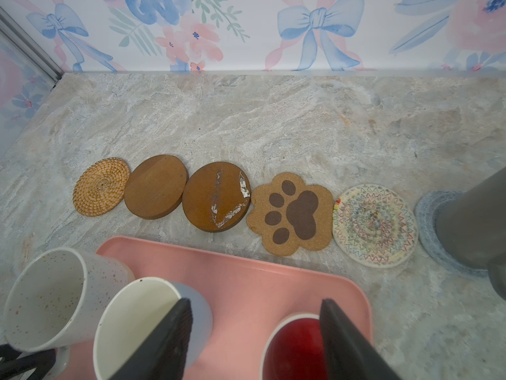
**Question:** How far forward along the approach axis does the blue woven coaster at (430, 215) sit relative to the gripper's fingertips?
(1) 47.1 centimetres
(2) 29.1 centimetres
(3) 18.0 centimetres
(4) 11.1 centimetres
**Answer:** (3)

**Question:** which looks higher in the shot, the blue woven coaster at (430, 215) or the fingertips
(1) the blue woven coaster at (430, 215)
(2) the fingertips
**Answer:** (1)

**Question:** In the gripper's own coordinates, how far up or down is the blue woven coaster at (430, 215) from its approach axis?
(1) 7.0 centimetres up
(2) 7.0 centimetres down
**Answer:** (2)

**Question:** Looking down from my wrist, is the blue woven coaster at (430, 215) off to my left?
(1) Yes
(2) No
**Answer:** (2)

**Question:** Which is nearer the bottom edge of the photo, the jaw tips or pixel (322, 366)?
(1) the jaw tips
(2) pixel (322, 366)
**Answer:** (2)

